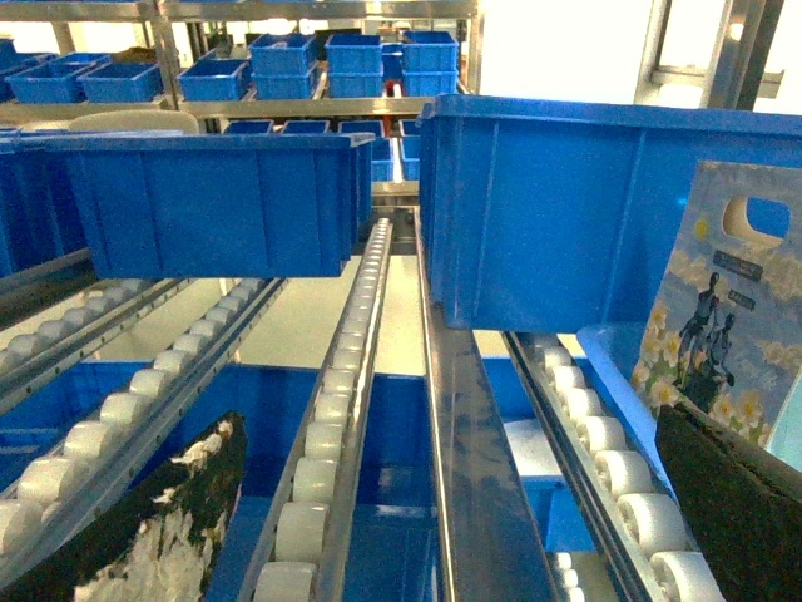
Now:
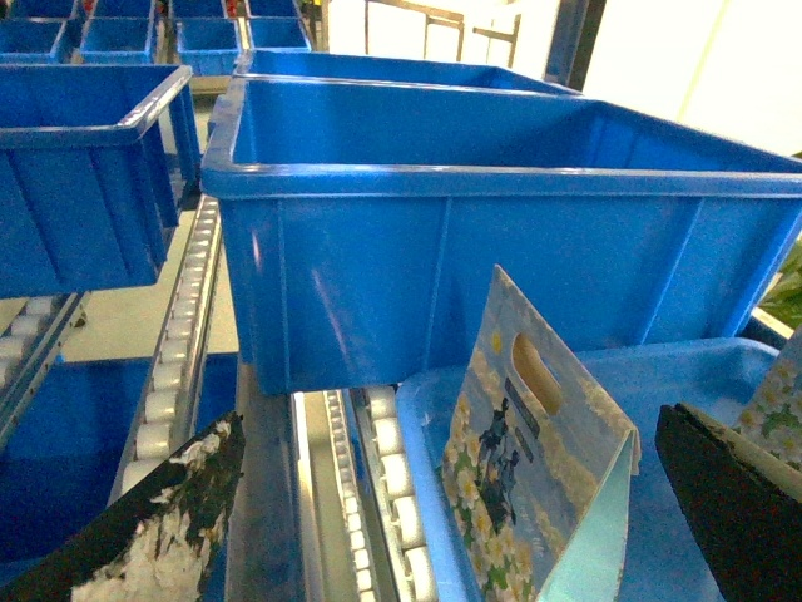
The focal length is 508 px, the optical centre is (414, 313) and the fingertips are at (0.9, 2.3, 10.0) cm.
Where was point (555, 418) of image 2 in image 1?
[784, 243]
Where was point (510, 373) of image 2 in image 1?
[720, 243]
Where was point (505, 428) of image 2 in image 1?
[715, 301]
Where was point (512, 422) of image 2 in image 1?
[724, 289]
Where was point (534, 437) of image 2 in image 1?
[755, 282]
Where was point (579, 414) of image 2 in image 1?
out of view
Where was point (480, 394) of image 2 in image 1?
[681, 289]
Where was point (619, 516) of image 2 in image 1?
out of view
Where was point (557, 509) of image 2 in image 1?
[794, 326]
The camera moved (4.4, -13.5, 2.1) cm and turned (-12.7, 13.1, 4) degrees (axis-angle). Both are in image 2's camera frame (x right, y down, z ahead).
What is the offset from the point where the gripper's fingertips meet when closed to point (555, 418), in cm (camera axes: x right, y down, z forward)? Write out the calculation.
In image 1: (784, 243)
Lens distortion: small
With the camera's turn undone = (784, 243) rotated by (12.7, -13.1, -4) degrees = (636, 119)
Disparity in y = 119 - 418 = -299 px
Pixels from centre = 119 - 313 = -194 px
Depth = (focal length · move down - pixels from centre · move ahead) / disparity = (508 · (-13.5) - (-194) · 2.1) / (-299) = (-6858 - (-407.4)) / (-299) = -6450.6 / (-299) = 21.6 cm
Right of the camera = (x - centre x) · depth / focal length = (555 - 414) · 21.6 / 508 = 6.0 cm
Down from the camera = (y - centre y) · depth / focal length = (418 - 313) · 21.6 / 508 = 4.5 cm
From the fingertips = (right, down, depth) - fingertips = (6.0, 4.5, 21.6) - (0.9, 2.3, 10.0) = (5.1, 2.2, 11.6) cm
Would the fingertips close on that exact spot? no
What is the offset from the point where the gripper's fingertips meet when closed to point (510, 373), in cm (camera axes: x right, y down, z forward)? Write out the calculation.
In image 1: (720, 243)
Lens distortion: small
With the camera's turn undone = (720, 243) rotated by (12.7, -13.1, -4) degrees = (582, 119)
Disparity in y = 119 - 373 = -254 px
Pixels from centre = 119 - 313 = -194 px
Depth = (focal length · move down - pixels from centre · move ahead) / disparity = (508 · (-13.5) - (-194) · 2.1) / (-254) = (-6858 - (-407.4)) / (-254) = -6450.6 / (-254) = 25.4 cm
Right of the camera = (x - centre x) · depth / focal length = (510 - 414) · 25.4 / 508 = 4.8 cm
Down from the camera = (y - centre y) · depth / focal length = (373 - 313) · 25.4 / 508 = 3.0 cm
From the fingertips = (right, down, depth) - fingertips = (4.8, 3.0, 25.4) - (0.9, 2.3, 10.0) = (3.9, 0.7, 15.4) cm
Would the fingertips close on that exact spot? no
